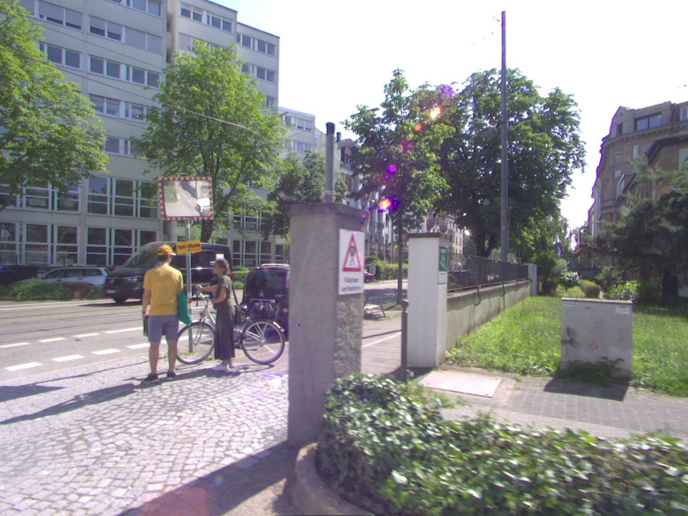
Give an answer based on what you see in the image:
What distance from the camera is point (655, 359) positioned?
6350 millimetres

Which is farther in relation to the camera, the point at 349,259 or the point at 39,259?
the point at 39,259

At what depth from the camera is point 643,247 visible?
16940 mm

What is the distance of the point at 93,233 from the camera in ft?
114

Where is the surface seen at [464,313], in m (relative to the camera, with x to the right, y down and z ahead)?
(2.21, 0.99, 7.88)

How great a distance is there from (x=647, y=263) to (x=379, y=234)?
181 ft

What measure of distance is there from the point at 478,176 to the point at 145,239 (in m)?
28.2

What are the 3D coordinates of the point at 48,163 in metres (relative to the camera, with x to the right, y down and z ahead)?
(-12.82, -3.93, 17.91)

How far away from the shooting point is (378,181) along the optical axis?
16.1 meters

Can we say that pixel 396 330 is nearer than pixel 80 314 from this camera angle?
Yes

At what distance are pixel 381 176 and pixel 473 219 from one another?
588 inches

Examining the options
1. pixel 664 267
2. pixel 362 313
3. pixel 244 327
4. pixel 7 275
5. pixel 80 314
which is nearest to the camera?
pixel 362 313

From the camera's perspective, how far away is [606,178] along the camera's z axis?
59.7 m

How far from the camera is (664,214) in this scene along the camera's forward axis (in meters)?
17.0

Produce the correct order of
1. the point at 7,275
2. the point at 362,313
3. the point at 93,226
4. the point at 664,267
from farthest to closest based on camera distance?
the point at 93,226 > the point at 7,275 > the point at 664,267 > the point at 362,313

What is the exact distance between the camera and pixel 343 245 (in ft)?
11.2

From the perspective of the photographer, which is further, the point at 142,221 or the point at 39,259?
the point at 142,221

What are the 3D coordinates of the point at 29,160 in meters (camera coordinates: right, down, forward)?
(-13.39, -4.01, 17.56)

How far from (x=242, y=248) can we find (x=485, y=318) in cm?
3679

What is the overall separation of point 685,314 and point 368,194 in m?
11.1

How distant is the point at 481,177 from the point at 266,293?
2132cm

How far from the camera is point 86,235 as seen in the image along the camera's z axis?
3059 cm

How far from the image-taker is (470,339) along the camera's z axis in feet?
26.0
